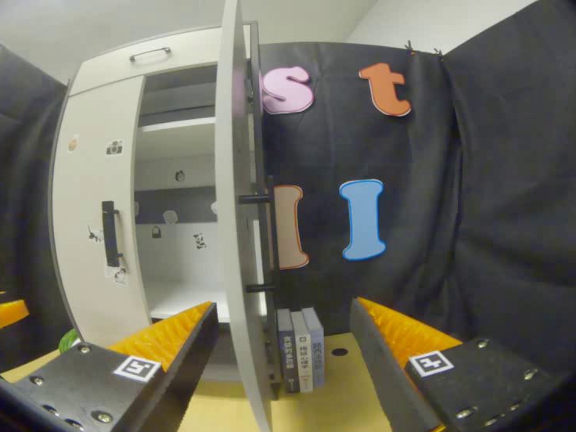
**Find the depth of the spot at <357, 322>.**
~139 millimeters

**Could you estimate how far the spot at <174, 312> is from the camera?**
~482 millimeters

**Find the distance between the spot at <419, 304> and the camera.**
~865 millimeters

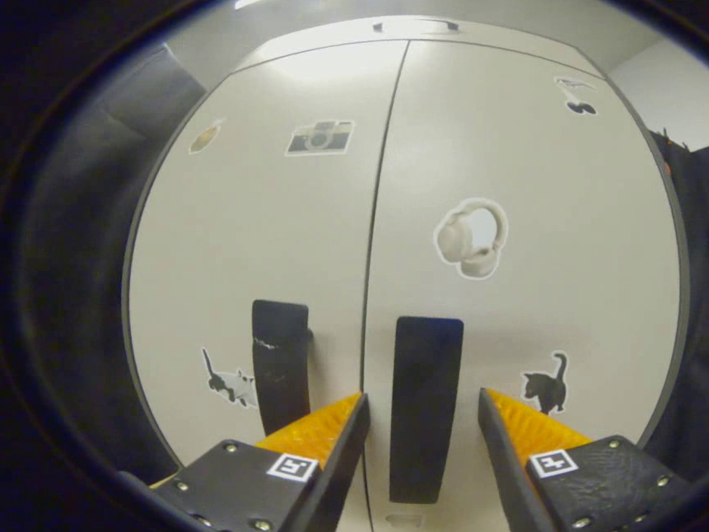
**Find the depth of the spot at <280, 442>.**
~87 millimeters

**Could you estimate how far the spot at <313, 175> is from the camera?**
~174 millimeters

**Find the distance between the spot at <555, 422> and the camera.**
~72 millimeters

